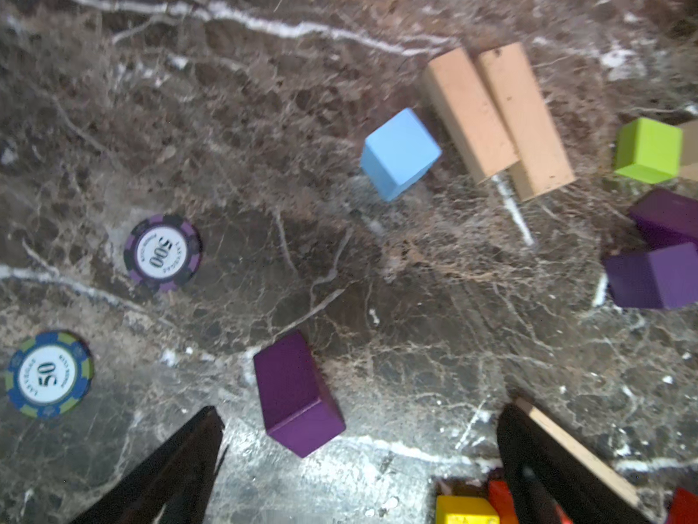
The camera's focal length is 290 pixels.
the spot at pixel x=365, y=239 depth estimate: 17.6 cm
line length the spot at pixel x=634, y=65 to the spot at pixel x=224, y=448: 35.1 cm
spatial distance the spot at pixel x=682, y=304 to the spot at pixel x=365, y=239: 17.6 cm
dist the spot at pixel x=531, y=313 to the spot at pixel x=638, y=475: 10.9 cm
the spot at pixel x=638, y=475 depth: 17.4 cm
